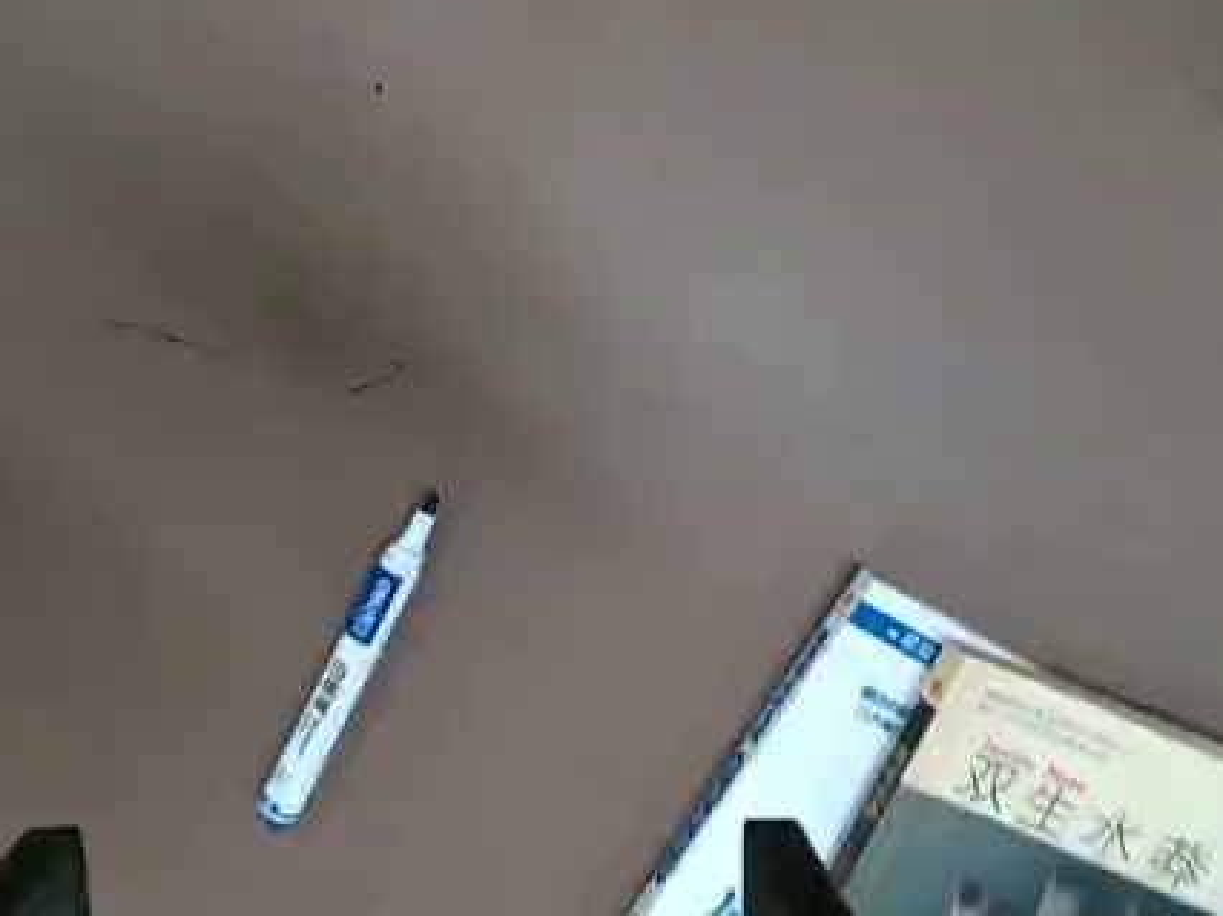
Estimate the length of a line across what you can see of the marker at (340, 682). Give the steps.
Actual span ≈ 13.7 cm
Endpoints: (270, 826), (435, 491)
Apparent span = sqrt((435 - 270)^2 + (826 - 491)^2) = 373 px
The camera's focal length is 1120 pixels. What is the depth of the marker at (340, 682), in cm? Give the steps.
Depth = focal length * actual span / apparent span = 1120 * 13.7 / 373 = 41.1 cm
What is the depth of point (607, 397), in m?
0.380
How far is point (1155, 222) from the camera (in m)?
0.360
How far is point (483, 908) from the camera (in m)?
0.414
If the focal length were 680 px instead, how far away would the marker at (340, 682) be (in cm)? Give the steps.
Depth = focal length * actual span / apparent span = 680 * 13.7 / 373 = 25.0 cm
